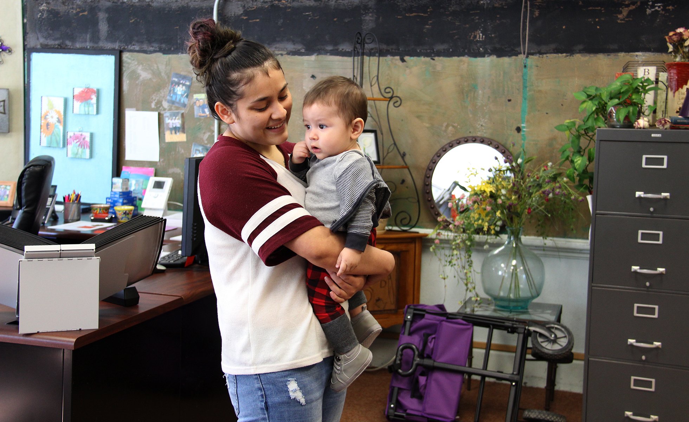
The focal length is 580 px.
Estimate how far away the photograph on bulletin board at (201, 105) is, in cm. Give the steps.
Opposite edges: (201, 93), (201, 117)
True span ≈ 16.9 cm
Apparent span = 117 − 93 = 24 px
Distance = focal length × true span ÷ apparent span = 580 × 16.9 ÷ 24 = 408.4 cm
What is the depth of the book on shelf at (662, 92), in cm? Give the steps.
Opposite edges: (663, 71), (660, 118)
True span ≈ 22.9 cm
Apparent span = √((663 − 660)² + (118 − 71)²) = 47 px
Distance = focal length × true span ÷ apparent span = 580 × 22.9 ÷ 47 = 282.6 cm
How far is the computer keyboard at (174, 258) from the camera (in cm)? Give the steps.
Opposite edges: (160, 258), (194, 258)
True span ≈ 15.4 cm
Apparent span = 194 − 160 = 34 px
Distance = focal length × true span ÷ apparent span = 580 × 15.4 ÷ 34 = 262.7 cm
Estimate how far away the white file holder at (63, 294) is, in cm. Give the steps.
Opposite edges: (58, 245), (58, 331)
True span ≈ 23.2 cm
Apparent span = 331 − 245 = 86 px
Distance = focal length × true span ÷ apparent span = 580 × 23.2 ÷ 86 = 156.5 cm
